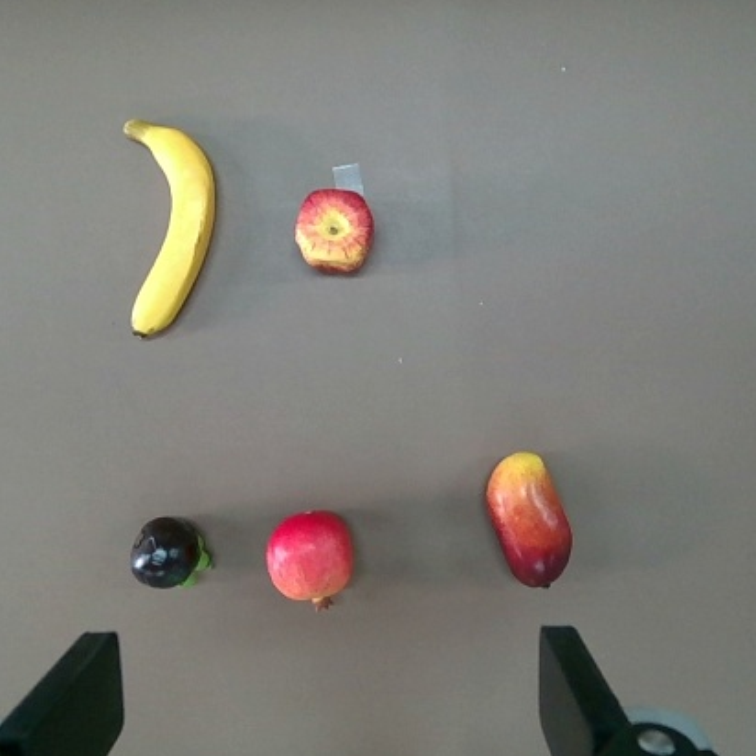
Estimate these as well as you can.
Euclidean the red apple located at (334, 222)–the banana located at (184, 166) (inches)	5.7
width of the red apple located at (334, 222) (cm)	6.4
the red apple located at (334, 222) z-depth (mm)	588
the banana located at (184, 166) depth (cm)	61.3
